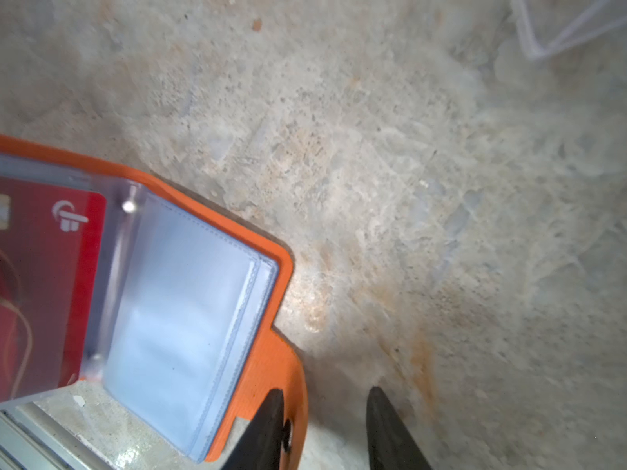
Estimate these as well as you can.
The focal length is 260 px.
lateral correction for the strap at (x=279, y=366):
left
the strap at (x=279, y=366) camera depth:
4 inches
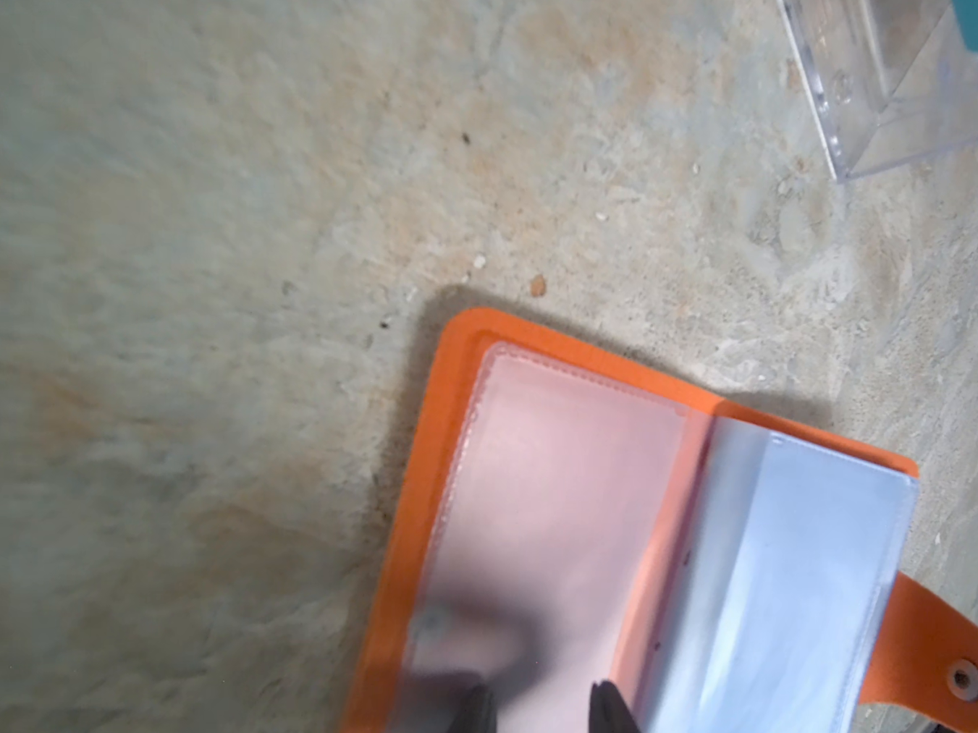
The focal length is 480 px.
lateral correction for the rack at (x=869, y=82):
right
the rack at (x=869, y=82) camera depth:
5 inches
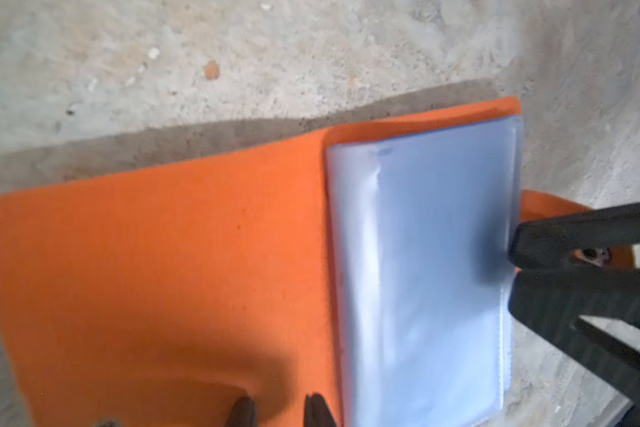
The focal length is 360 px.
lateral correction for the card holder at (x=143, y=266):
left
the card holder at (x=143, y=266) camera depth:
3 inches
